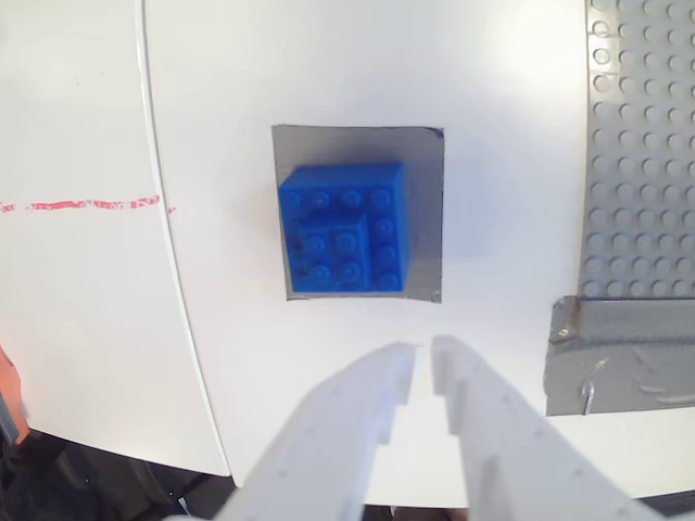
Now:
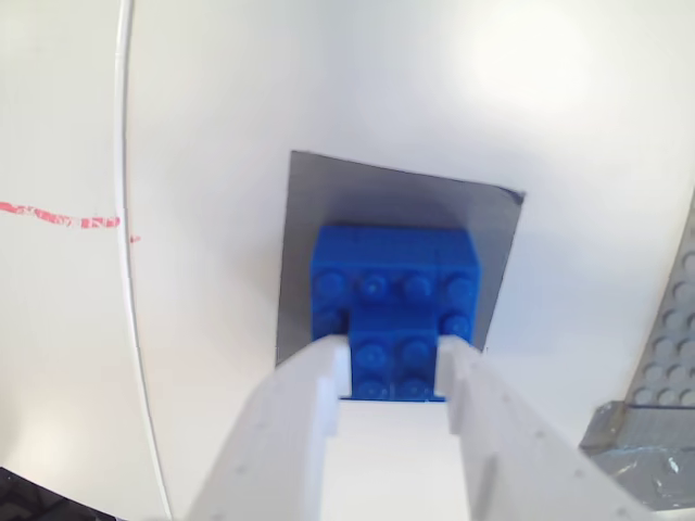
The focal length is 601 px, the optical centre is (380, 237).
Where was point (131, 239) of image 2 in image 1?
[169, 210]
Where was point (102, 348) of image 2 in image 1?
[156, 303]
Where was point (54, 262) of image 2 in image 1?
[112, 239]
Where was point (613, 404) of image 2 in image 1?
[566, 299]
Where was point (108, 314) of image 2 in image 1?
[157, 273]
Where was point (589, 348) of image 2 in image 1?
[529, 249]
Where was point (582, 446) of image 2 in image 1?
[551, 342]
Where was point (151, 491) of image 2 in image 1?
[207, 429]
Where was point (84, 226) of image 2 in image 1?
[133, 207]
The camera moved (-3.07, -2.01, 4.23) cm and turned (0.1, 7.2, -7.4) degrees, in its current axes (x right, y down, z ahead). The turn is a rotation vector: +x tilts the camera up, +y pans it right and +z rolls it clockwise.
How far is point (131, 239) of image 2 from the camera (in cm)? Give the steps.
Same point in image 1: (169, 210)
Lens distortion: too large to triangulate
Depth ≈ 13.8 cm
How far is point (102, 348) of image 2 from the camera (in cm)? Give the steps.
Same point in image 1: (156, 303)
Lens distortion: too large to triangulate
Depth ≈ 15.3 cm
